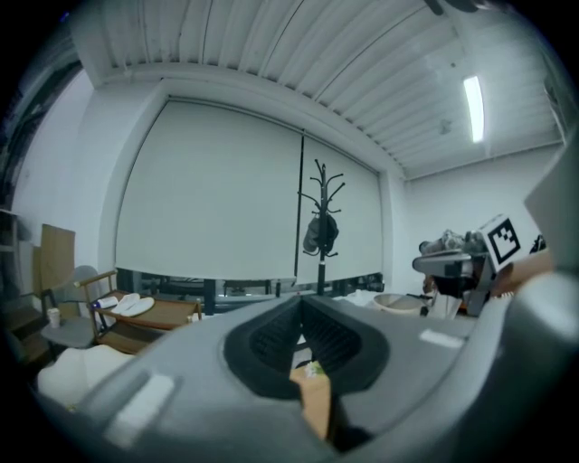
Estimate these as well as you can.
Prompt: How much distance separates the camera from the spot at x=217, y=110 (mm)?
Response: 1102

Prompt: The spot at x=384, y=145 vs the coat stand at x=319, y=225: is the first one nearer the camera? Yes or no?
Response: No.

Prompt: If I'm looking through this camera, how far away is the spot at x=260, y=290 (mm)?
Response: 2132

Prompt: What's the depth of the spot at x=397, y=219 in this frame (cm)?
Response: 220.3

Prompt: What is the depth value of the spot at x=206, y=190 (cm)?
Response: 103.9

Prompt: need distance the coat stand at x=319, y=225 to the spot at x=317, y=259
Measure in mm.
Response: 649

